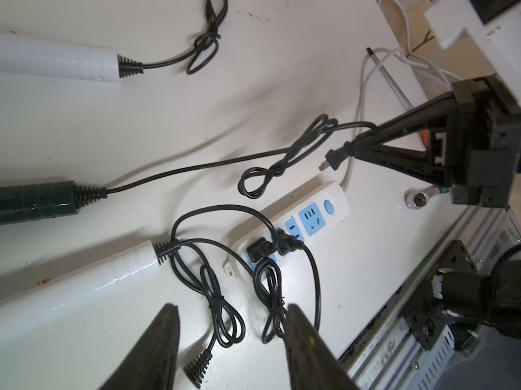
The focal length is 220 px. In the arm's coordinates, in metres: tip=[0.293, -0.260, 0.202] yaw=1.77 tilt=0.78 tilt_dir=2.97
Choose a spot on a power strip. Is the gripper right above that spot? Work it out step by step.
Power strip: pixel (320, 208)
Where the gripper would land: (178, 273)
Error right in the image ≈ 0.186 m
Error up in the image ≈ 0.076 m
Image right, in the arm's axes = (cos(yaw), sin(yaw)) = (cos(1.77), sin(1.77)) = (-0.198, 0.980)
Image up, in the arm's axes = (-sin(yaw), cos(yaw)) = (-0.980, -0.198)
Move = error right × image right + error up × image up = 0.186 × (-0.198, 0.980) + 0.076 × (-0.980, -0.198) = (-0.111, 0.167) m
Target = tip + move = (0.293, -0.260) + (-0.111, 0.167) = (0.182, -0.093) m
Length of the move = √((-0.111)² + 0.167²) = 0.201 m
Lined up (within 0.02 m)? 0.201 ≥ 0.02, so no
